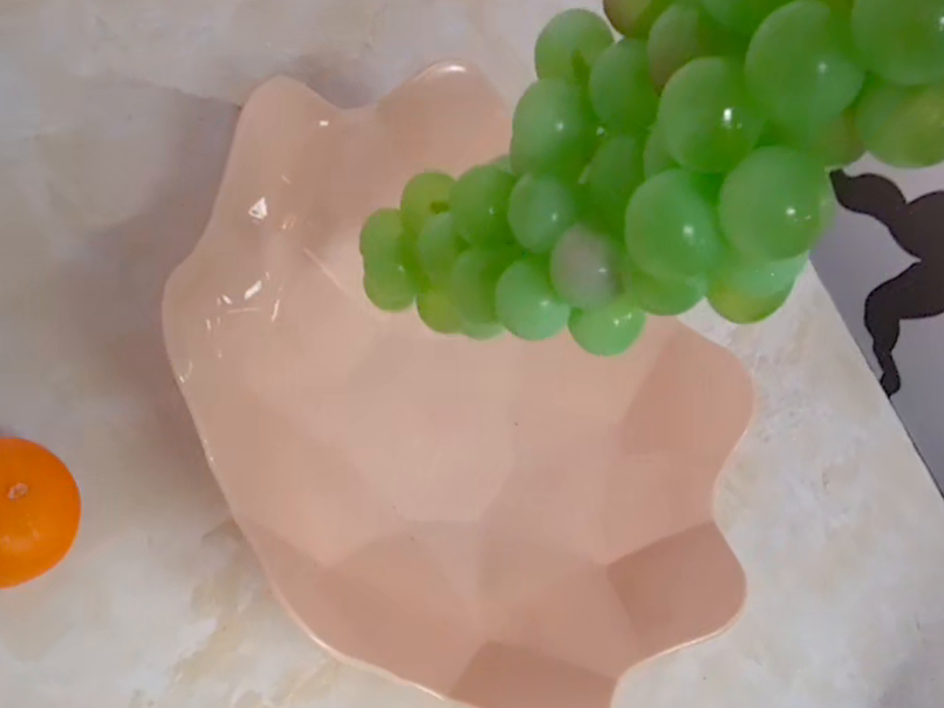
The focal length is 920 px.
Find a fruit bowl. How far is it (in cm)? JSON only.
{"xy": [467, 494], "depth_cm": 39.1}
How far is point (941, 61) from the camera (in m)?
0.131
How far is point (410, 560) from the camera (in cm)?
36.3
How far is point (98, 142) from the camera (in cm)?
35.9
